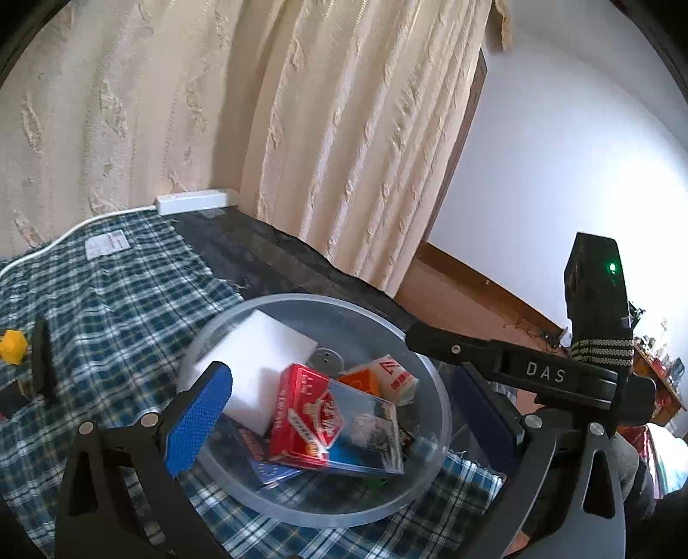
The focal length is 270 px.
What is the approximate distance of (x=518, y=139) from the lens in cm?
164.9

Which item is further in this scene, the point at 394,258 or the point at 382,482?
the point at 394,258

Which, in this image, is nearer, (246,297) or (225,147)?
(246,297)

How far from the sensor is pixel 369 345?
0.288 meters

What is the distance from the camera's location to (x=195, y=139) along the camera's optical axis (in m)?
0.413

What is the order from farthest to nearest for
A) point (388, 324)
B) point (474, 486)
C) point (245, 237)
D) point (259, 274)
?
point (245, 237), point (259, 274), point (388, 324), point (474, 486)

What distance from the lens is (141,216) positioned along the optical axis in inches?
15.46

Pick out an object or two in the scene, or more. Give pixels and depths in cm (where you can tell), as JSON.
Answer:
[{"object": "playing-card box", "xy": [336, 426], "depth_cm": 13.7}, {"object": "plaid tablecloth", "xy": [108, 301]}, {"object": "clear plastic bowl", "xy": [424, 370]}, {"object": "white foam block", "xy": [262, 353], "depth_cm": 17.4}]

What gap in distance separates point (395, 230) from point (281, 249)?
1011 mm

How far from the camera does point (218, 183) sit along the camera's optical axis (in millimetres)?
520

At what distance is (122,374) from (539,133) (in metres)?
2.773

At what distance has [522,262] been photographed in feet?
6.731

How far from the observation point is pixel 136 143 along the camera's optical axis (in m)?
0.310

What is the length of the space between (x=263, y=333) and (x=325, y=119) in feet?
1.696

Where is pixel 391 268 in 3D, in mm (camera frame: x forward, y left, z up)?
(1445, -290, 104)

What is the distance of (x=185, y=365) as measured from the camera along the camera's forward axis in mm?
173

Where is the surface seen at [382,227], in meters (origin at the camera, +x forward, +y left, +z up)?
(1.242, -0.209, 0.290)

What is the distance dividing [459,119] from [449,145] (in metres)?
0.165
